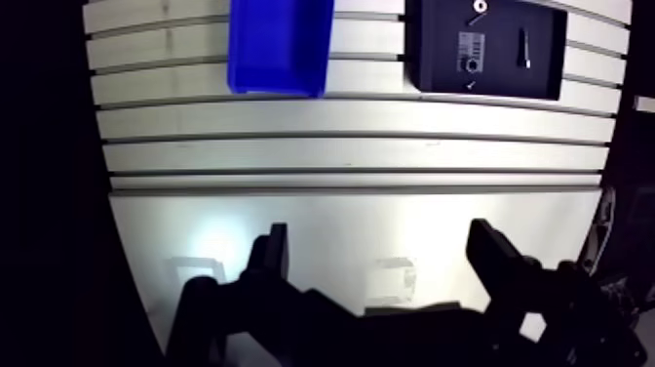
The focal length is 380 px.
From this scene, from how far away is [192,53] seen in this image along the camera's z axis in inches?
16.48

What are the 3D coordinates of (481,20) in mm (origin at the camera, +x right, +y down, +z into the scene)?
(210, -208, 398)

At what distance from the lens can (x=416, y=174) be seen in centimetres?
50.0

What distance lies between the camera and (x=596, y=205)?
0.515 m

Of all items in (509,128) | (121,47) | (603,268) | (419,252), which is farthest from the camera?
(603,268)

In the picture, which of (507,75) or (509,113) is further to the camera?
(509,113)

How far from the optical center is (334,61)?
0.430 metres

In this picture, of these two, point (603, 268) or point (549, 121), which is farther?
point (603, 268)

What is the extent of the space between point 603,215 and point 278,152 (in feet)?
1.877

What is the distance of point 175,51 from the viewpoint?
41.6 centimetres

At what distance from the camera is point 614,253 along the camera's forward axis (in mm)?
1816

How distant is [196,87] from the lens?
0.438 meters

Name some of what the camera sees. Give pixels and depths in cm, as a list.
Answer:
- tray (435, 60): 42.1 cm
- bin (277, 50): 41.8 cm
- tabletop (341, 156): 48.4 cm
- bolt (522, 46): 40.6 cm

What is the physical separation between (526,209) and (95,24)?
676 mm

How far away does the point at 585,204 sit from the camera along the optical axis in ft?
1.688

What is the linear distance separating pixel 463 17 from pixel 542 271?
38.0 cm

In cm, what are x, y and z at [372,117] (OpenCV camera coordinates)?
(7.5, -8.7, 46.1)

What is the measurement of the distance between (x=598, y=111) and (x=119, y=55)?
2.318 ft
